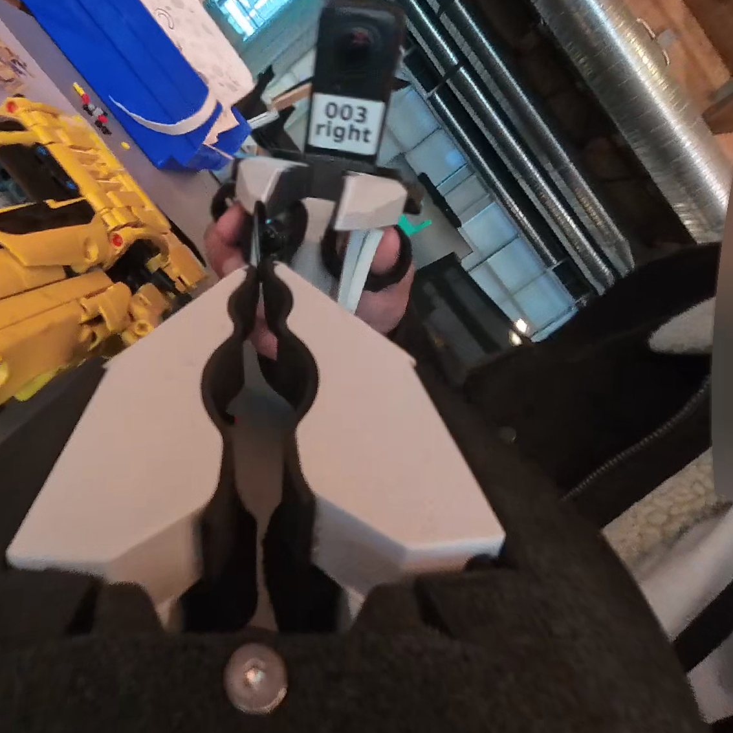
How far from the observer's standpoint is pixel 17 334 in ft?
0.421

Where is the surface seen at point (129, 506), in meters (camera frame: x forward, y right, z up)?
(0.067, -0.032, -0.019)

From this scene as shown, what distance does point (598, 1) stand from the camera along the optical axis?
3206 mm

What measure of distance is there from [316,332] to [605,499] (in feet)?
0.816

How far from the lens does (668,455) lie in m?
0.298

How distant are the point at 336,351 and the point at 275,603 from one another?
0.651 ft

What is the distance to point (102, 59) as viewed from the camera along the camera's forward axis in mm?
487

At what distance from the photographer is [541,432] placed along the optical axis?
339 mm

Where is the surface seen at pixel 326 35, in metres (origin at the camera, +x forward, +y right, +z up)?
(0.257, -0.022, 0.172)

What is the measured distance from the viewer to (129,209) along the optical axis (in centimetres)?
20.5

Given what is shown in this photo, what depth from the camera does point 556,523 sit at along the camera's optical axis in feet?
0.252

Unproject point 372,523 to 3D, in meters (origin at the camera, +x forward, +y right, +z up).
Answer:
(0.072, 0.000, -0.020)

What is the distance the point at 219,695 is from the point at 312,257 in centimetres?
21.5

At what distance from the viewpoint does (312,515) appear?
2.87 inches

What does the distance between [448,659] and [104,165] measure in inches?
8.95

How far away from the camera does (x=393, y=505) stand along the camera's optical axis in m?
0.075
